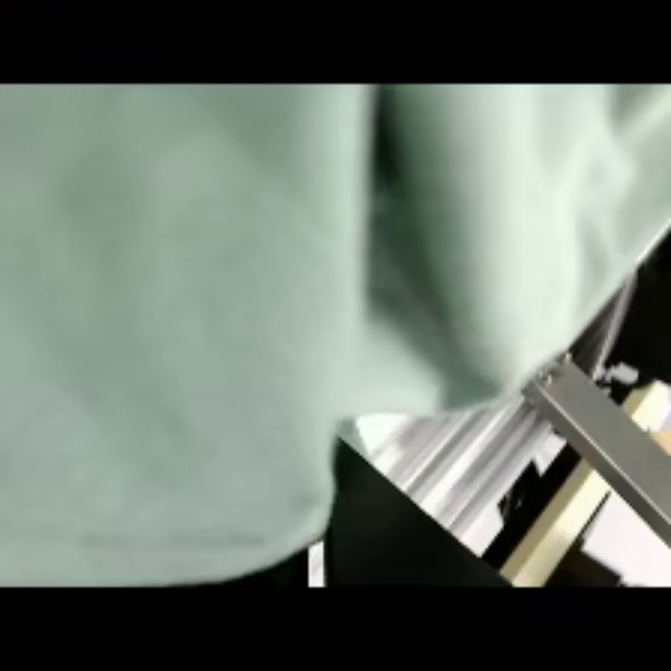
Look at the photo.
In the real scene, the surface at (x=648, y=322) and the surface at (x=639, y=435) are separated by 6.4 in, point to point.
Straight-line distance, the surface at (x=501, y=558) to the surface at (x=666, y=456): 12.1 in.
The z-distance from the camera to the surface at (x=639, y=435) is 14.9 in.
